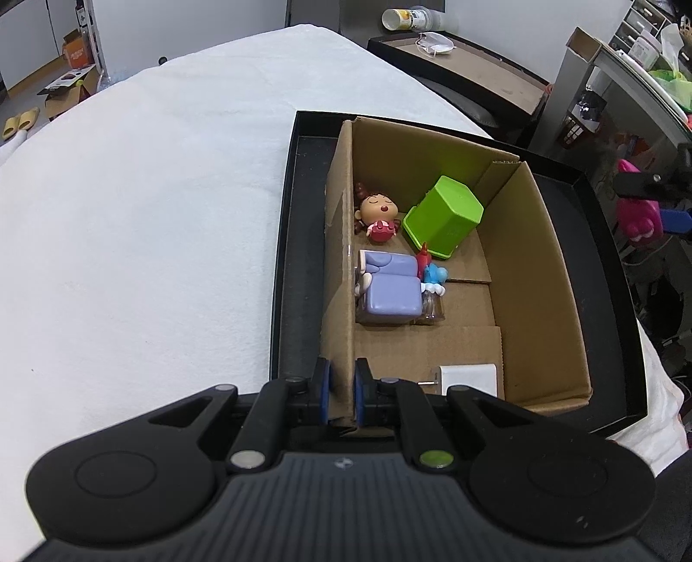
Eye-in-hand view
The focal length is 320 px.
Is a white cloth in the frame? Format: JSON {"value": true}
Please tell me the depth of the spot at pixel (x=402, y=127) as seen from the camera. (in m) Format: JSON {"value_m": 0.199}
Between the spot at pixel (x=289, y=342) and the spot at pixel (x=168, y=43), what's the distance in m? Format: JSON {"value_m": 1.440}
